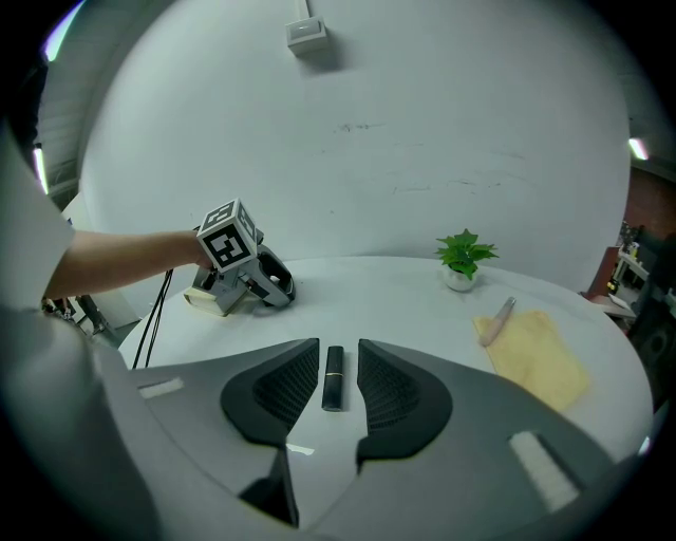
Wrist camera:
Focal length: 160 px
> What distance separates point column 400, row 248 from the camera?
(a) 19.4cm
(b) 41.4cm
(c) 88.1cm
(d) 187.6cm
b
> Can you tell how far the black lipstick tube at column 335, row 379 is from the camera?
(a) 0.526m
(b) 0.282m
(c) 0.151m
c
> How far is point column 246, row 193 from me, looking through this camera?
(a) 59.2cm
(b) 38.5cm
b
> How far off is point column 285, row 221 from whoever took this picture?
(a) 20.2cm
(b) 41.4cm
b
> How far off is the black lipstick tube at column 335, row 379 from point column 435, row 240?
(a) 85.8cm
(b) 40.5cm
b
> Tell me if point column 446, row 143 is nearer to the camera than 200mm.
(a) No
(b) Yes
a
